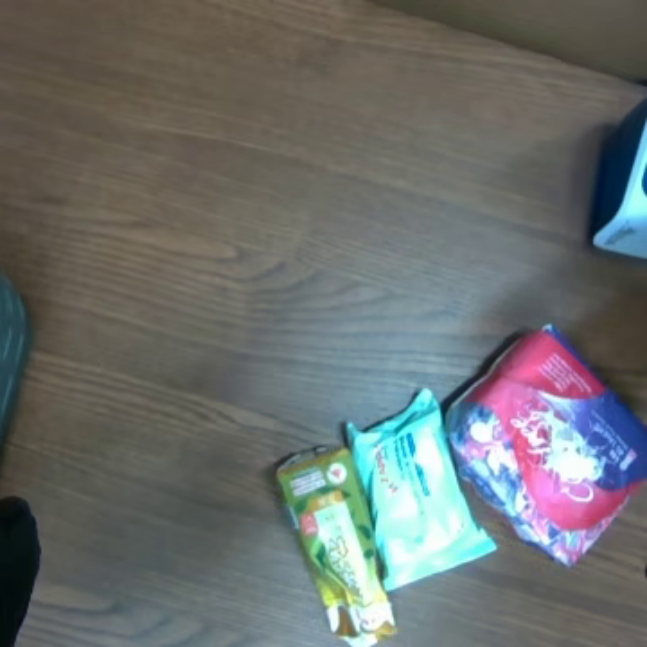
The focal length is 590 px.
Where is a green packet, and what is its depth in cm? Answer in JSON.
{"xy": [317, 475], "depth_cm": 41.6}
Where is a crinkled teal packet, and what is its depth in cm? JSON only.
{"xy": [432, 538], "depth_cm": 43.1}
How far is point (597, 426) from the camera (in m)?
0.420
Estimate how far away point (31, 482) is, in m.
0.440
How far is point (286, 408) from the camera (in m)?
0.463
